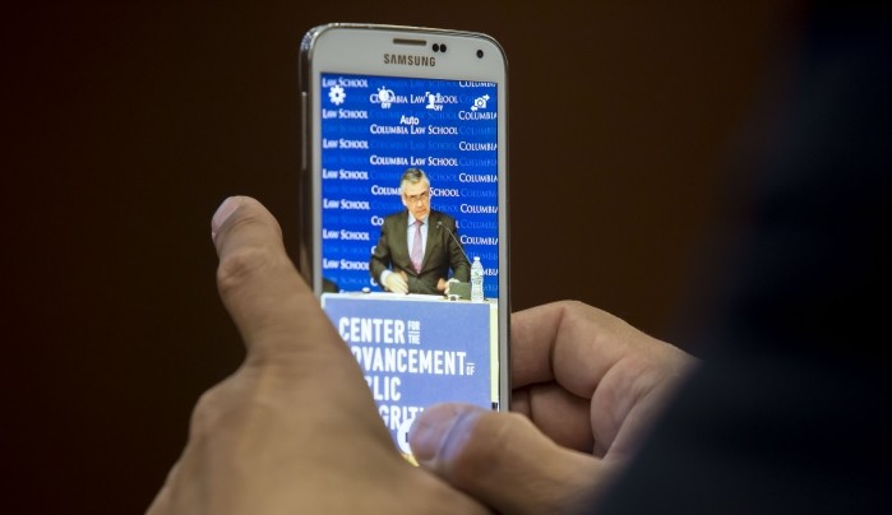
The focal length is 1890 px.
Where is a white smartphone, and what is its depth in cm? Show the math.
Position in the image: (410, 210)
Edges: (387, 27), (410, 459)
Apparent size = sqrt((410 - 387)**2 + (459 - 27)**2) = 433 px
Actual size ~ 14.0 cm
Distance = focal length * actual size / apparent size = 1890 * 14.0 / 433 = 61.1 cm
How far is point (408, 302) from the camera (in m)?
0.605
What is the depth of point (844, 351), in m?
0.363
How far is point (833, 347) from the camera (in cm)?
36.4
